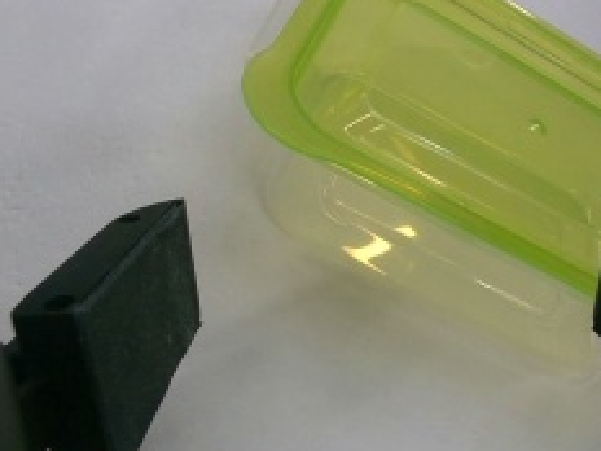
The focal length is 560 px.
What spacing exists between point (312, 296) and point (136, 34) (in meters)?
0.106

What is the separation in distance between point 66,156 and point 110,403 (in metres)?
0.098

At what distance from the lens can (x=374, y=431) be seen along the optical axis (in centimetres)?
14.2

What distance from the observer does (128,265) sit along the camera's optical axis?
0.083 metres

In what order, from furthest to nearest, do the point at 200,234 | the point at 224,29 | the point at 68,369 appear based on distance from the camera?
1. the point at 224,29
2. the point at 200,234
3. the point at 68,369

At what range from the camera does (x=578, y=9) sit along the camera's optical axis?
347mm

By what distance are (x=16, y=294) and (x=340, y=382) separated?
80 millimetres

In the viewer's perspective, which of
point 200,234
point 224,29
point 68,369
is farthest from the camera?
point 224,29

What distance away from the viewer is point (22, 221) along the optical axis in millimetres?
143

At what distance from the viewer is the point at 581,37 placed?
33.0 cm

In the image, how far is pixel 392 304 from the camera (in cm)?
16.7

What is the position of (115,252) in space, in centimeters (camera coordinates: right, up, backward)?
(-2.7, -0.4, -8.6)

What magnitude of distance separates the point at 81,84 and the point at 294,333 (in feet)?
0.316

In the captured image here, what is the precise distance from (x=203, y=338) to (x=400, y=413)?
0.056 m

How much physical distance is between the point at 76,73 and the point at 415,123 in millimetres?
118

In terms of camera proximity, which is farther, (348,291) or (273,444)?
(348,291)

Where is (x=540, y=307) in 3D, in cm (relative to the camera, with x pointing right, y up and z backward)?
(8.4, -2.8, -18.8)

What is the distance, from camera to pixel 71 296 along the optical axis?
0.075 meters

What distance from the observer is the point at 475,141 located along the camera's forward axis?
225 millimetres

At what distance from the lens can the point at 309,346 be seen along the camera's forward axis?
0.150 metres

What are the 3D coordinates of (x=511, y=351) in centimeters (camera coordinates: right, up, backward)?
(6.8, -4.0, -17.2)

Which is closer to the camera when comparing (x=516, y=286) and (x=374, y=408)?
(x=374, y=408)
